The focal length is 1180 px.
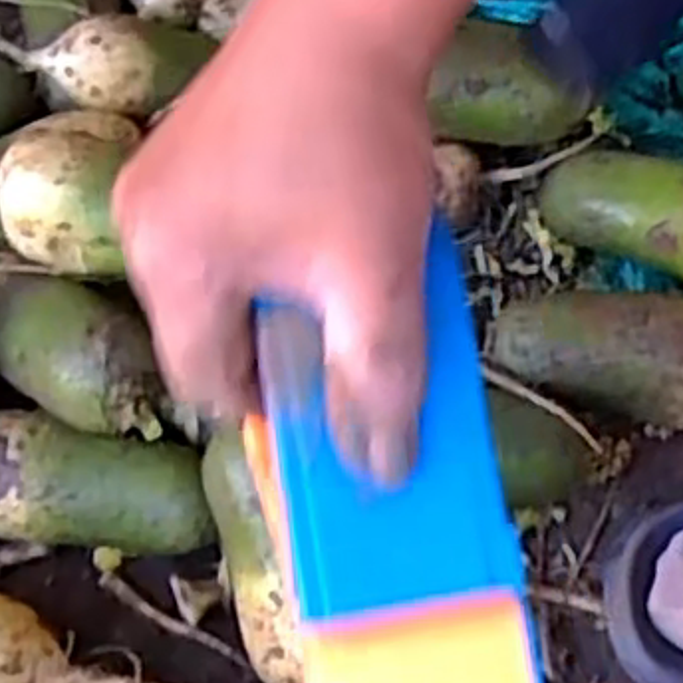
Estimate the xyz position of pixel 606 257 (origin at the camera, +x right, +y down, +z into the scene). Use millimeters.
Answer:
(157, -50, 699)

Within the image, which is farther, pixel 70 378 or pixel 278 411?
pixel 70 378

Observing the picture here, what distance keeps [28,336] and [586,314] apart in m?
0.284

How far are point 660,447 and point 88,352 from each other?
31.9cm

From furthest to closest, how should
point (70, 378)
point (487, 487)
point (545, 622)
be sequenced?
point (545, 622)
point (70, 378)
point (487, 487)

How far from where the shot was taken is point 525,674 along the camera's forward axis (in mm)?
317

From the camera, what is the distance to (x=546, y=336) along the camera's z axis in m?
0.621

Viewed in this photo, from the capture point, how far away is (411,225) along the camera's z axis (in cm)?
30.0

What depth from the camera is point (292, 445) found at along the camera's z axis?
1.013ft

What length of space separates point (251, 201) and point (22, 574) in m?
0.372

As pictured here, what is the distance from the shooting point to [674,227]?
0.635 metres

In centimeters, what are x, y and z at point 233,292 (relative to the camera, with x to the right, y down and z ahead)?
(-2.8, -1.2, 29.9)

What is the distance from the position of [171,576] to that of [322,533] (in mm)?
301

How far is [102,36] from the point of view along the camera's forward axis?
0.635m

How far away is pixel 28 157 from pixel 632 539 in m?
0.359

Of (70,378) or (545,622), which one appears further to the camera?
(545,622)

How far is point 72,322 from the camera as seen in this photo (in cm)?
55.7

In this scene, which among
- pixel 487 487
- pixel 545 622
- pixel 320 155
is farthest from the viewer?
pixel 545 622

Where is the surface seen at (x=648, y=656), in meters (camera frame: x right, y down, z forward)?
(0.149, 0.153, 0.586)

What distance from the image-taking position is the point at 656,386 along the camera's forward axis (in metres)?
0.619

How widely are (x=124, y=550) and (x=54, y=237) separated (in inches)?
6.36

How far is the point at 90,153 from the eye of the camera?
56.9 cm

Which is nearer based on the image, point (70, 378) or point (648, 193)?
point (70, 378)
